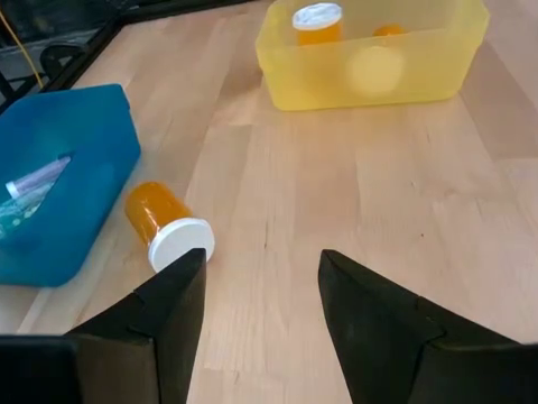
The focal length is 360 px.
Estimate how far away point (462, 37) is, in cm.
28.5
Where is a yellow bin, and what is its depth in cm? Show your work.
Pixel: (376, 67)
Endpoints: (257, 54), (473, 54)
Size in the image = 473 - 257 = 216 px
True size ≈ 17.9 cm
Depth = focal length × true size / size in the image = 360 × 17.9 / 216 = 29.8 cm
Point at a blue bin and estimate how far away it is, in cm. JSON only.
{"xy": [17, 192], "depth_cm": 33.2}
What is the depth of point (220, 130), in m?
0.37
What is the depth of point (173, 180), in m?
0.33
